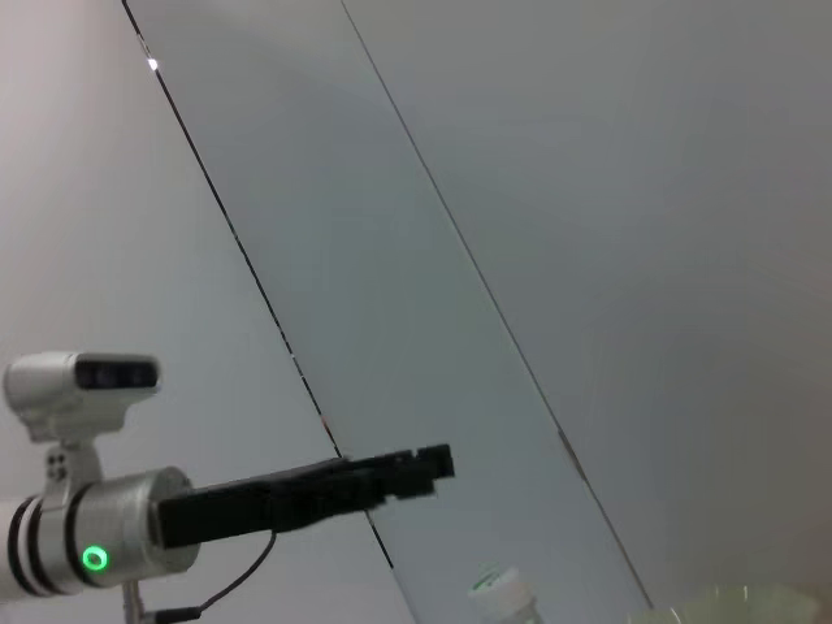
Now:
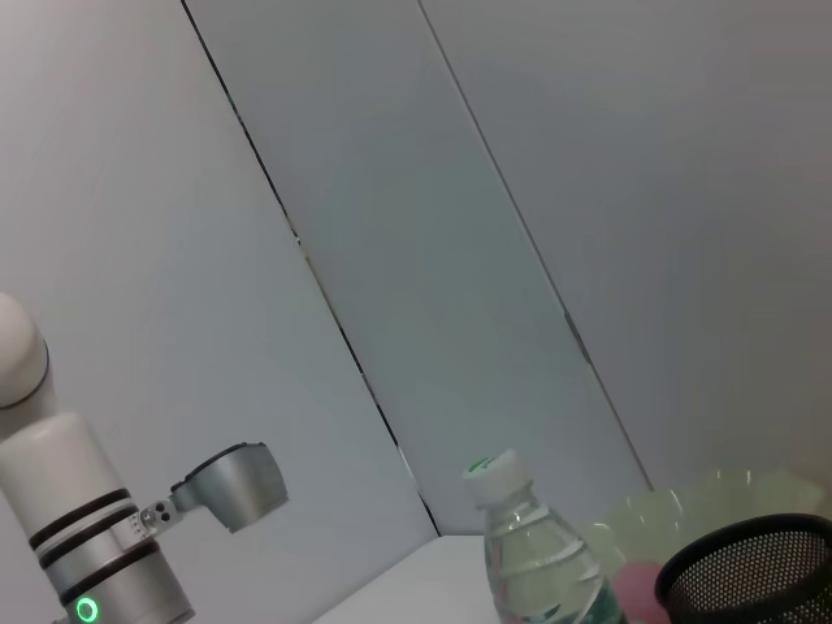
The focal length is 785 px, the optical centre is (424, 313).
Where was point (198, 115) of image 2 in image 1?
[201, 244]
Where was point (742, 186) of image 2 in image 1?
[719, 309]
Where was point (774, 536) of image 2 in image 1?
out of view
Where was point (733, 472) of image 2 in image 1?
[731, 587]
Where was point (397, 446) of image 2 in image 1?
[391, 567]
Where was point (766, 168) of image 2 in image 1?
[739, 292]
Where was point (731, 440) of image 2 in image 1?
[727, 554]
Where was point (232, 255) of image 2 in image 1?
[230, 377]
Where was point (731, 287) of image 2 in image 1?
[715, 404]
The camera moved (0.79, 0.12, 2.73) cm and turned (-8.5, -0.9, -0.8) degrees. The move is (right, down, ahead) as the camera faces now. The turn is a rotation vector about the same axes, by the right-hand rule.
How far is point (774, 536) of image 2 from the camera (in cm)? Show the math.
Match in image 1: out of view, so can't triangulate
Depth by eye ≈ 35.9 cm
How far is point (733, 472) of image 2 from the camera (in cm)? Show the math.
Match in image 1: (731, 587)
Lens distortion: small
Without the rotation = (731, 587) rotated by (8.5, 0.9, 0.8) degrees = (730, 467)
Shift in y = 467 - 472 = -5 px, too small to triangulate
Depth by eye ≈ 58.7 cm
